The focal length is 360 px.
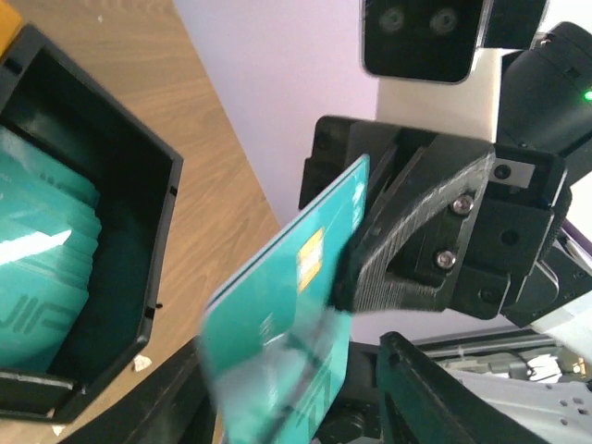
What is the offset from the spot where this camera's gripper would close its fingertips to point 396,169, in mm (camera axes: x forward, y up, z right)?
(30, 54, 34)

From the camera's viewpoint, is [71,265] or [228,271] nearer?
[71,265]

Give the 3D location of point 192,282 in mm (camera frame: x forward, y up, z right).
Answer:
(372, -58, -104)

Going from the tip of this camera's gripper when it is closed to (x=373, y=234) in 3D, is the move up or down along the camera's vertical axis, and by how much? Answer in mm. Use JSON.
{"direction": "up", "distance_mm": 32}

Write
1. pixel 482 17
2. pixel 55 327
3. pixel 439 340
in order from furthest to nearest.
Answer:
pixel 439 340
pixel 55 327
pixel 482 17

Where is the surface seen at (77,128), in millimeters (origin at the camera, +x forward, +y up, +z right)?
(245, 67, -148)

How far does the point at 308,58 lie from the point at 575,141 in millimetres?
398

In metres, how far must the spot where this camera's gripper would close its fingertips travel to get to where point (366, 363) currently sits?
0.300

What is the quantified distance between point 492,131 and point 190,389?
0.139m

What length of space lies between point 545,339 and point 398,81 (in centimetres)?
66.5

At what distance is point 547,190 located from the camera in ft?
0.443

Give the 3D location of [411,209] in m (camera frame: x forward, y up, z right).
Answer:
(0.096, 0.004, 0.031)

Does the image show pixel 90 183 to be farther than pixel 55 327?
Yes

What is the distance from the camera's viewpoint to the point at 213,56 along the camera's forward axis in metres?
0.536

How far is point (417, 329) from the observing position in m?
0.711

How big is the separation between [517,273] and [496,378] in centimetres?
30.2

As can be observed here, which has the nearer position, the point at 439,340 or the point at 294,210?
the point at 294,210

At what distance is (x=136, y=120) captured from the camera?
0.795ft

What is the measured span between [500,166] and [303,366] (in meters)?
0.113

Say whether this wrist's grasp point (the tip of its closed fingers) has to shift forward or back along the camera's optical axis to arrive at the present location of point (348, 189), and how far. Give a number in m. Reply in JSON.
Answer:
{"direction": "back", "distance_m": 0.020}

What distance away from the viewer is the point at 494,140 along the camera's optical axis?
14.2cm

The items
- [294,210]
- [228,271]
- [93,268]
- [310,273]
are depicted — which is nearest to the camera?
[310,273]

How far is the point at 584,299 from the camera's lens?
22.6 centimetres

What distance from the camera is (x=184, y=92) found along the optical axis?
17.41 inches

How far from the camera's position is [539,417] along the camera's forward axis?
32.5 centimetres

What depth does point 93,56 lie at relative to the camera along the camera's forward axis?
326 millimetres

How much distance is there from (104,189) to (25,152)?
0.057m
